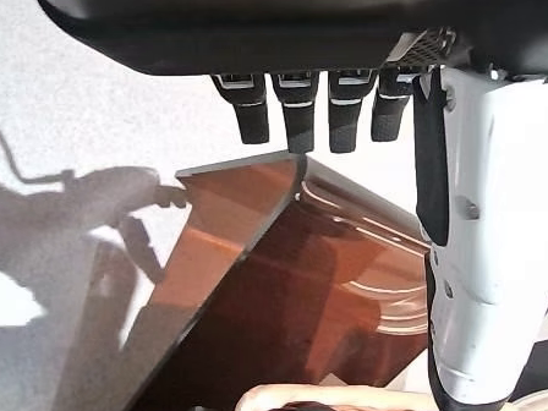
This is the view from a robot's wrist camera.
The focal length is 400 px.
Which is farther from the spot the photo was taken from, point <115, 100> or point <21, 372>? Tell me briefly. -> Probably point <115, 100>.
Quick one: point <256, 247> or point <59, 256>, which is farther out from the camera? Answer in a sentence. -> Point <59, 256> is further away.
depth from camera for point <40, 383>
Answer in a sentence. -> The camera is 47.1 centimeters from point <40, 383>.
